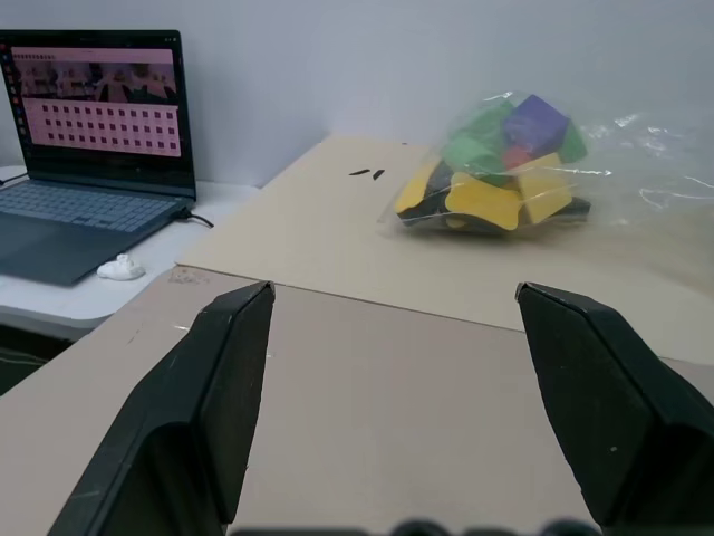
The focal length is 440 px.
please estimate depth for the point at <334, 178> 52.5 centimetres
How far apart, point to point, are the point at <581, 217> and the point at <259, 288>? 39.1 centimetres
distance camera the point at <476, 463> 21.4 centimetres
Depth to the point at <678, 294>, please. 34.1 centimetres
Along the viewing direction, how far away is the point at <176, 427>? 6.0 centimetres
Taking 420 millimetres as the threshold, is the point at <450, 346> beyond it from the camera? nope
